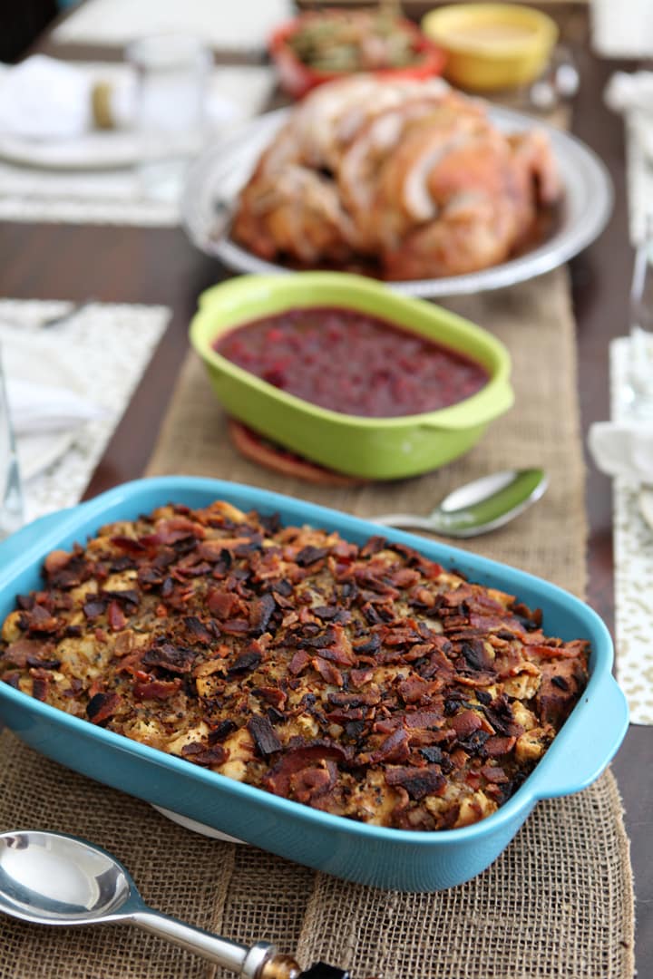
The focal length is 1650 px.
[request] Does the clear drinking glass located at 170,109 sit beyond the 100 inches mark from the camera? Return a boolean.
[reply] false
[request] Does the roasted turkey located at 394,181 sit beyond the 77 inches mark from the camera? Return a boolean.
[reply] false
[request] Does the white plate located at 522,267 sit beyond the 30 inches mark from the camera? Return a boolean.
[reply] true
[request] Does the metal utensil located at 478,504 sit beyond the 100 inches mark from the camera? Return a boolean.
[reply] false
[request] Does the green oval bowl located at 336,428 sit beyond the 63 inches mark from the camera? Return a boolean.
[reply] false
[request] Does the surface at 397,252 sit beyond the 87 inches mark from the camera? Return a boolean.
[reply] false
